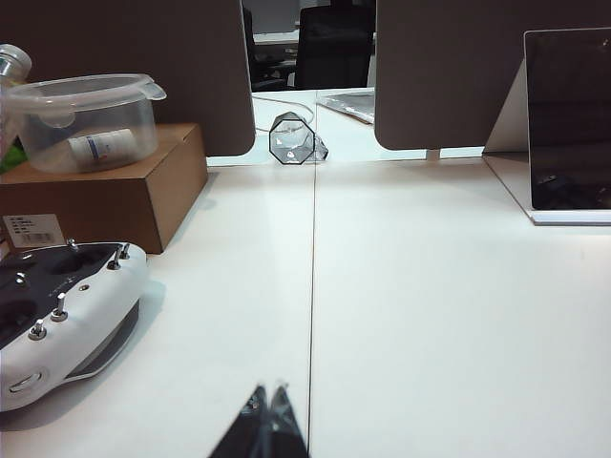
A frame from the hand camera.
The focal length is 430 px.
Query: What is the separation between the fingertips and the white controller at 57,316 (m)? No need to be exact. Tell me briefly.
Result: Estimated at 0.25 m.
Query: whats the distance to the plastic tub at 91,118 from the gripper fingers
Report lengths in m. No need to be exact. Tell me briefly.
Result: 0.45 m from the fingertips.
